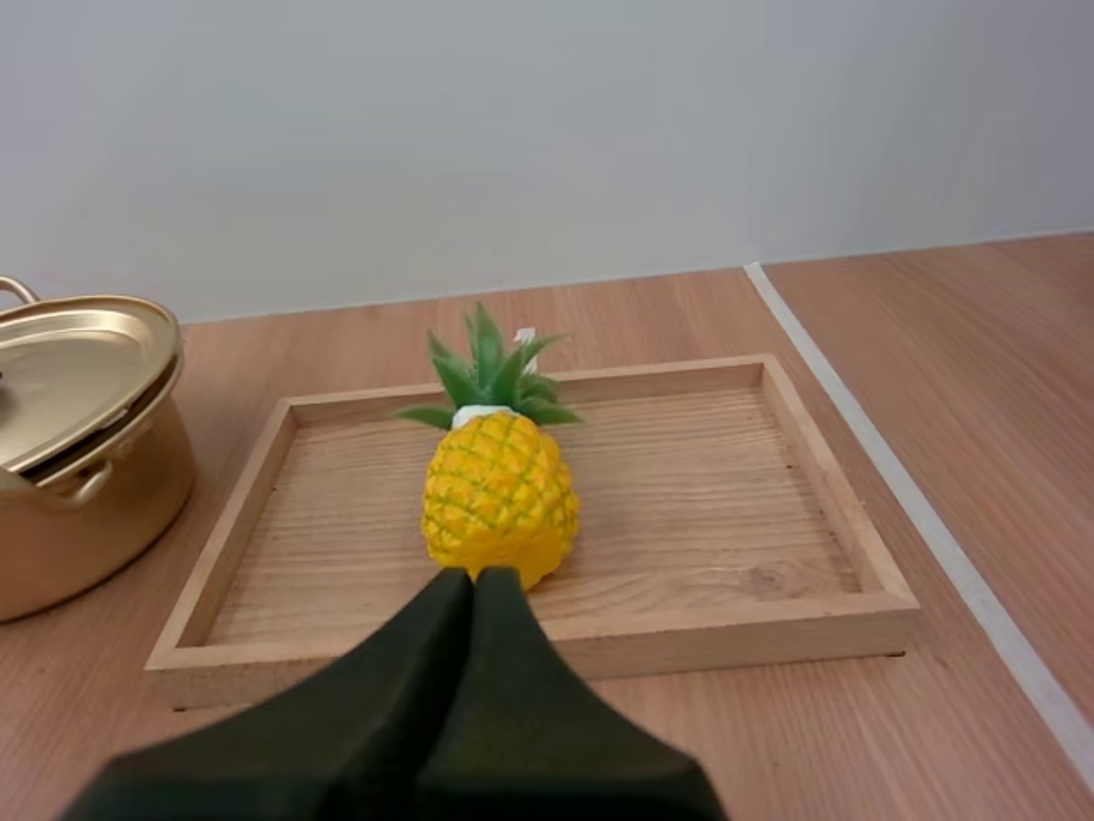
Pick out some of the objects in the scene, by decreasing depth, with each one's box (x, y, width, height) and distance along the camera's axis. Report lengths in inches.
1. gold pot lid: [0, 296, 181, 176]; 11.4 in
2. wooden tray: [147, 357, 771, 349]; 10.7 in
3. gold metal pot: [0, 277, 195, 344]; 9.9 in
4. yellow toy pineapple: [397, 304, 182, 286]; 8.7 in

